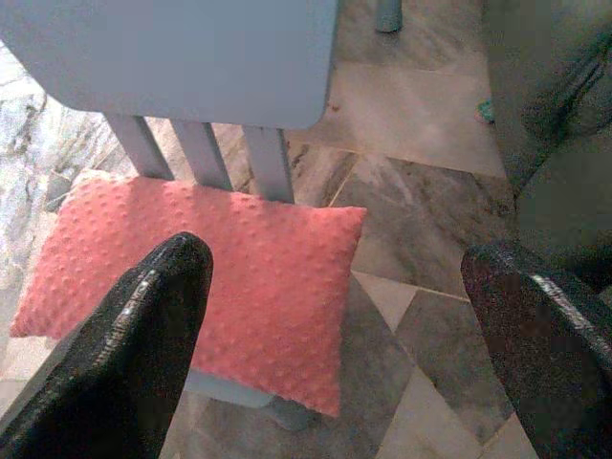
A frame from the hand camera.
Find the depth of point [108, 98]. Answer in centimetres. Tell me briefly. From the lens, point [108, 98] is about 41.0 centimetres away.
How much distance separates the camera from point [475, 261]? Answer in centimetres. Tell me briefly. From where the picture was taken, point [475, 261] is about 9.6 centimetres away.
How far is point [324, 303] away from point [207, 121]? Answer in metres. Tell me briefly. Straight-line distance, point [324, 303] to point [207, 121]: 0.223 metres.
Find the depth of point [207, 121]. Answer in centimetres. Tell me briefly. In this image, the depth of point [207, 121] is roughly 40.5 centimetres.
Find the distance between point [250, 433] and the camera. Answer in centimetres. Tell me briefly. The depth of point [250, 433] is 66.1 centimetres.
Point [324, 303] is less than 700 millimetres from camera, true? Yes
